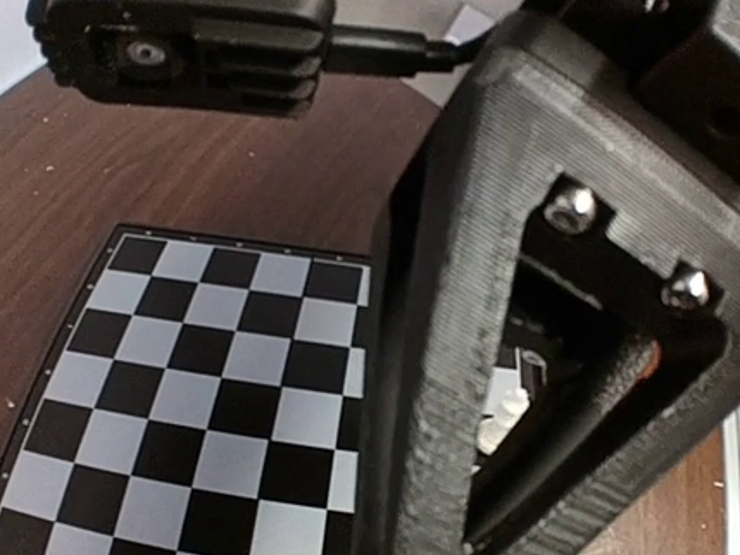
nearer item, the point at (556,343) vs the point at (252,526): point at (556,343)
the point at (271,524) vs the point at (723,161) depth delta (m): 0.171
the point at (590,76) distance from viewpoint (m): 0.071
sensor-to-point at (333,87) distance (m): 0.553
